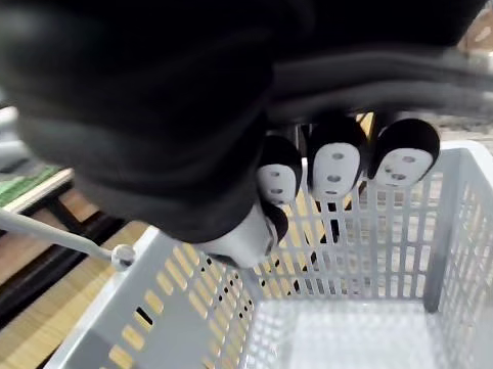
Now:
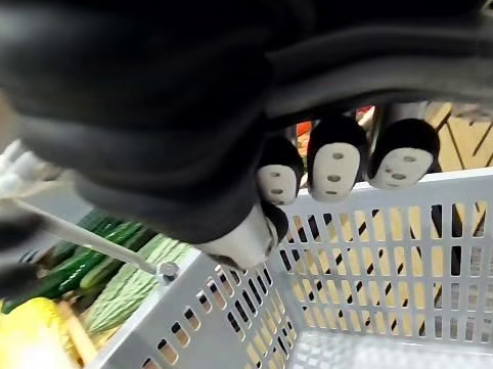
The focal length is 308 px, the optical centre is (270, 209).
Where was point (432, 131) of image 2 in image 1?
on the gripper
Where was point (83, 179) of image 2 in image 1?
on the gripper
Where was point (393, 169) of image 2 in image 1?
on the gripper
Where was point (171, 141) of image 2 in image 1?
on the gripper
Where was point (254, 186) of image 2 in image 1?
on the gripper
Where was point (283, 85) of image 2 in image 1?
on the gripper
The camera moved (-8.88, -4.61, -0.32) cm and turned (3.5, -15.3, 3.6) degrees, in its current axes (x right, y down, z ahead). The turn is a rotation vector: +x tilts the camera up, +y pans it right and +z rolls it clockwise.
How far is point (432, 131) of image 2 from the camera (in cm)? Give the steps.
In image 1: it moves with the camera, so can't triangulate
Depth by eye: about 8.4 cm
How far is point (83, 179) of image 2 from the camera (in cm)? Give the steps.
In image 1: it moves with the camera, so can't triangulate
Depth by eye: about 6.3 cm
